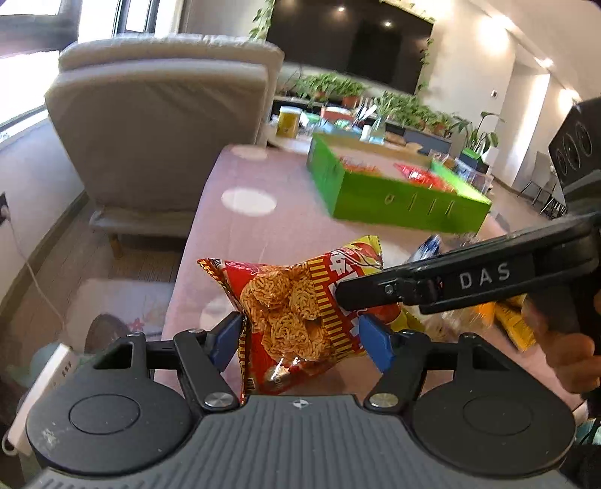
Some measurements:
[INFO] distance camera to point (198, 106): 1.7 feet
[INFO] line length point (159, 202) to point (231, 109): 1.4 feet
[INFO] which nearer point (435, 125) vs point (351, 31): point (351, 31)
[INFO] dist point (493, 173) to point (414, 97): 7.7 feet
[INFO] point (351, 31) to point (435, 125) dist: 4.5 feet
